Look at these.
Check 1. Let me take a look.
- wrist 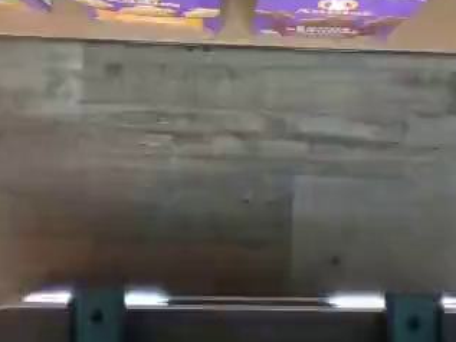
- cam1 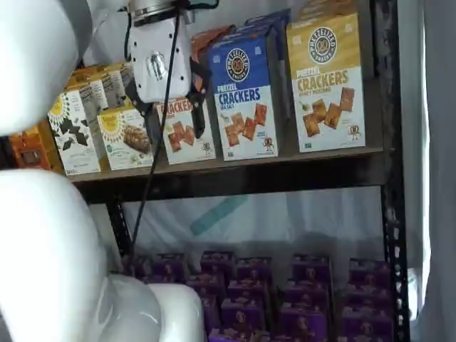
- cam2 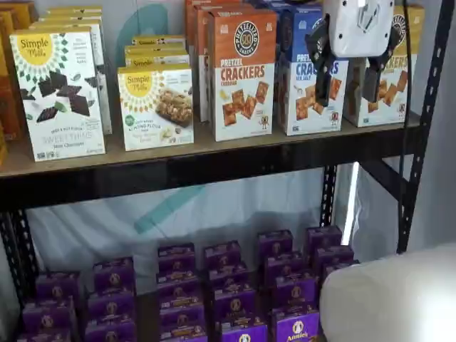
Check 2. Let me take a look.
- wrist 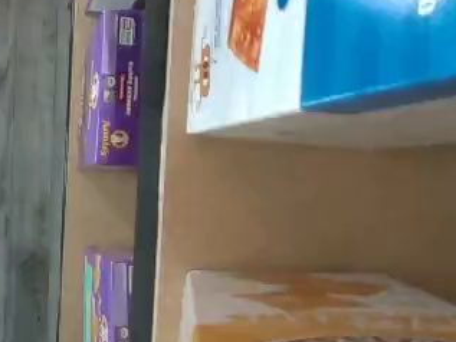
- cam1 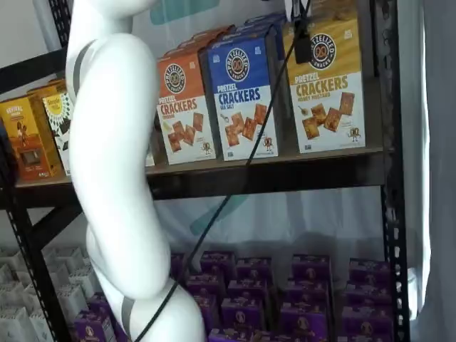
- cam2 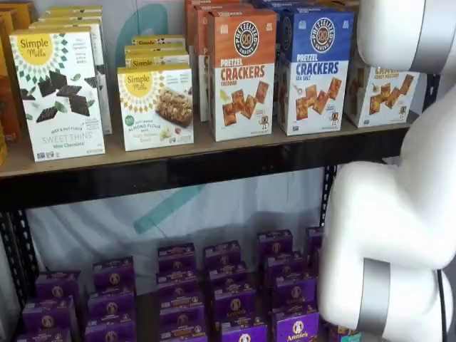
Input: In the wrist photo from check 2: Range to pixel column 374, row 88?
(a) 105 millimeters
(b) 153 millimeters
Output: (b) 153 millimeters
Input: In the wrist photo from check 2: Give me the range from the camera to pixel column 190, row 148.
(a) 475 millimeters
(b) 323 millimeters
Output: (b) 323 millimeters
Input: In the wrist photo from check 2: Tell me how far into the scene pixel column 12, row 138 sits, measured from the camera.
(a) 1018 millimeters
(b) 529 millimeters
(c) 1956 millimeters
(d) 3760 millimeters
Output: (a) 1018 millimeters
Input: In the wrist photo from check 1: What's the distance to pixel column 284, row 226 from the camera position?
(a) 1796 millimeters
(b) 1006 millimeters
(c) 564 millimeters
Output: (b) 1006 millimeters
